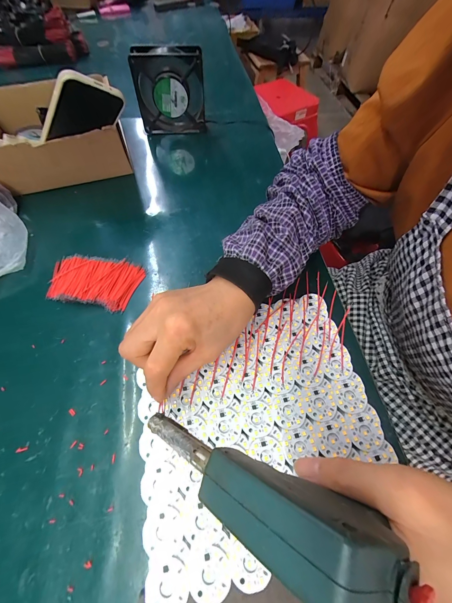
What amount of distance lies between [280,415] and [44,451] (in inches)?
8.98

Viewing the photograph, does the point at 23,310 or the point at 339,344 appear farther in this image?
the point at 23,310

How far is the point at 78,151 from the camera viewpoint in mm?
374

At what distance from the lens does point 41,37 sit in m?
0.62

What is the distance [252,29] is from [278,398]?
2300 mm

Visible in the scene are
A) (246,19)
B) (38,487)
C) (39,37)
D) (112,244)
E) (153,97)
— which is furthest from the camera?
(246,19)

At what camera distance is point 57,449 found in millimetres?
244

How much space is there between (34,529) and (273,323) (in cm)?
28.1

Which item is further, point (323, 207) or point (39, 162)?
point (39, 162)

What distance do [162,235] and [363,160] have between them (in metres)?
0.27

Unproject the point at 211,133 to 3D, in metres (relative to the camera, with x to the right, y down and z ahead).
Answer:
(-0.028, -0.333, 0.504)

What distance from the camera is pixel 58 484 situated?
230 mm

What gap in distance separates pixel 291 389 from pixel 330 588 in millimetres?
166

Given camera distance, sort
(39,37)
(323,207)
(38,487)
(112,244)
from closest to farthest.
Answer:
(38,487), (323,207), (112,244), (39,37)

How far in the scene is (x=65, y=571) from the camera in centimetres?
20.2

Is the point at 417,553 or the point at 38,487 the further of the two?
the point at 38,487

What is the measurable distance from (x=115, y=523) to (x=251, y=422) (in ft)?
0.47

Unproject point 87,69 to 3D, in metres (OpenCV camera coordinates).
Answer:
(-0.365, -0.610, 0.670)

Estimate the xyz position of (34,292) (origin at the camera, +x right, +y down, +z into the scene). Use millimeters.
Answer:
(-250, -12, 333)

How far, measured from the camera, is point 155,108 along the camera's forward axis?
46.9 centimetres

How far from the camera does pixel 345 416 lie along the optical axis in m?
0.24

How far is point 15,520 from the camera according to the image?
217 millimetres

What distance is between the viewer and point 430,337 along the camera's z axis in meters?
0.22
